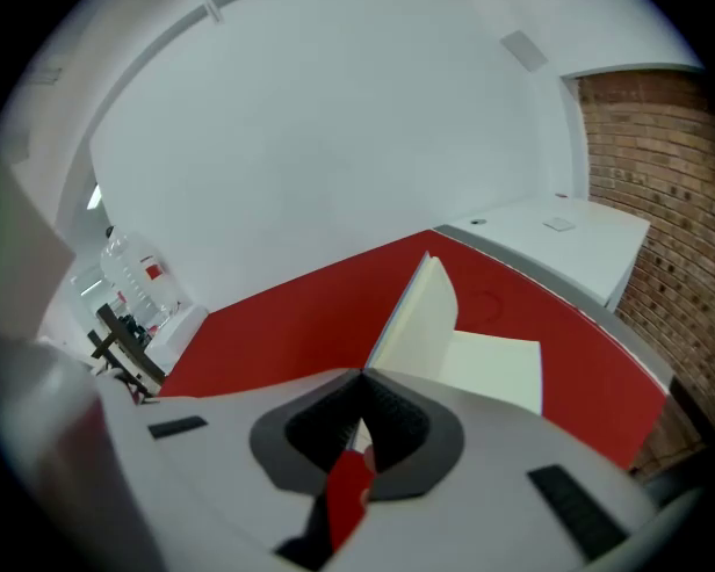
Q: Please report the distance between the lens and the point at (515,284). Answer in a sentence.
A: The depth of the point at (515,284) is 0.291 m.
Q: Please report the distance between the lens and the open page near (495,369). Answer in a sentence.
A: The depth of the open page near (495,369) is 0.191 m.
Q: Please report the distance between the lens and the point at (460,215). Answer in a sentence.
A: The depth of the point at (460,215) is 0.660 m.
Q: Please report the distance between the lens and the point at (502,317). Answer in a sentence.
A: The depth of the point at (502,317) is 0.253 m.
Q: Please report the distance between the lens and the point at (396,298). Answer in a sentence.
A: The depth of the point at (396,298) is 0.400 m.
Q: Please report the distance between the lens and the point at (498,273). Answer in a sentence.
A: The depth of the point at (498,273) is 0.339 m.
